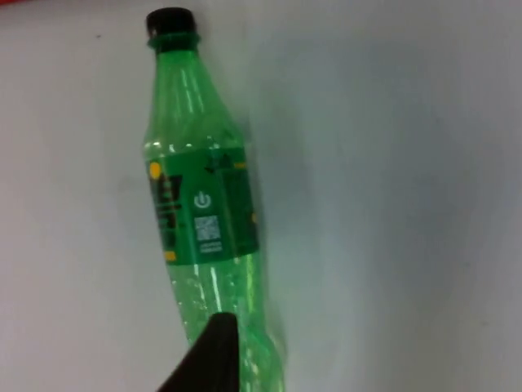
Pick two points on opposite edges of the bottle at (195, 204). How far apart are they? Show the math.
Physical span ≈ 5.5 cm
Opposite edges: (155, 211), (250, 195)
Apparent span = √((250 − 155)² + (211 − 195)²) = 96 px
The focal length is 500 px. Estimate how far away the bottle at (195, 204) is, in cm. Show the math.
Depth = focal length × physical span ÷ apparent span = 500 × 5.5 ÷ 96 = 28.6 cm
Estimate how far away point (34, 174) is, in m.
0.349
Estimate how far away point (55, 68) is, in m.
0.343
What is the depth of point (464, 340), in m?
0.313
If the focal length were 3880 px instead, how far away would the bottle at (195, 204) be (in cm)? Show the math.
Depth = focal length × physical span ÷ apparent span = 3880 × 5.5 ÷ 96 = 222.3 cm
